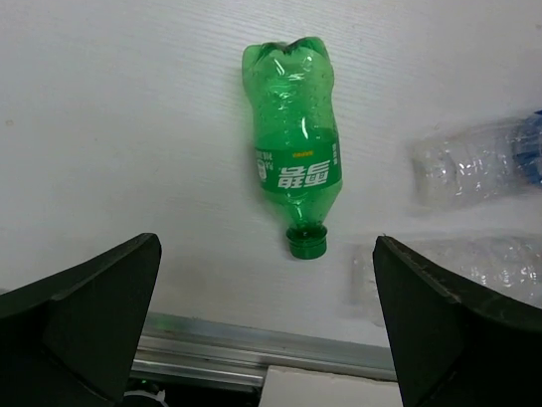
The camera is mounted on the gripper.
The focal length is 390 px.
L/R offset to the green bottle @ (294, 161) from the tips? I need it in inches.
Right 0.6 in
How far past the fingertips, in the pointing direction, is the green bottle @ (294, 161)? I need it in inches.
Around 3.9 in
